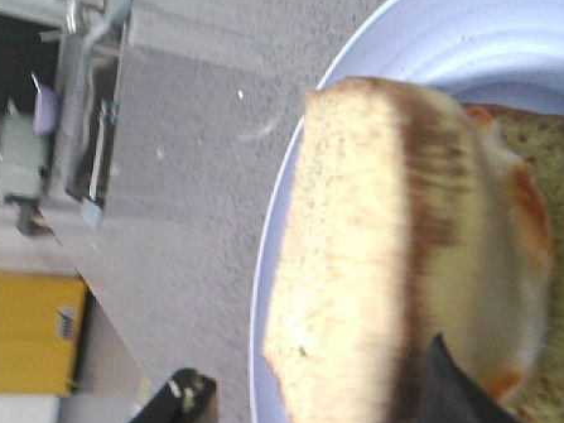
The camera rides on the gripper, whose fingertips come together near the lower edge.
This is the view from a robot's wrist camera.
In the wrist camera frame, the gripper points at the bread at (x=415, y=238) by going up.
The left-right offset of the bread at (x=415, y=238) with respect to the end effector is 0.8 in to the right.
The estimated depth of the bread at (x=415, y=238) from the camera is 5.3 in.
